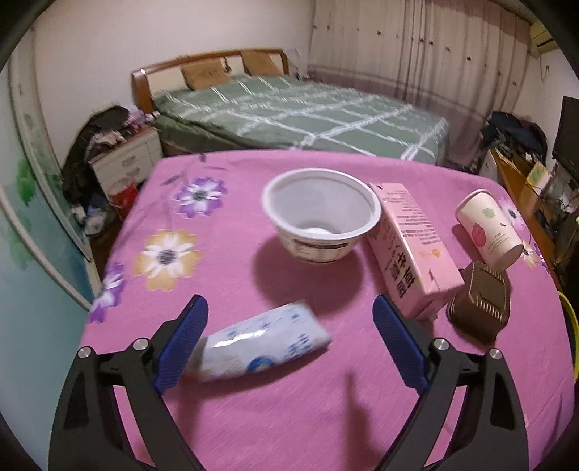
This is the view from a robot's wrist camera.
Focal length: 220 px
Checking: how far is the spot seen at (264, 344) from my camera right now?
0.125 m
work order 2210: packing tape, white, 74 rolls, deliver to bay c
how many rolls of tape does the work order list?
74 rolls
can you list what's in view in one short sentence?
there's a white roll, a pink and white box, a small dark brown item, a pale cup-like item and a pale flat item on a floral cloth, with a bed and curtains behind.
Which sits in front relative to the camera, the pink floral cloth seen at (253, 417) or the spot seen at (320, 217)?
The pink floral cloth
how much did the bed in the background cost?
can't tell from the photo
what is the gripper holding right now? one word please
nothing
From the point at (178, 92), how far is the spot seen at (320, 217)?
2.062 m
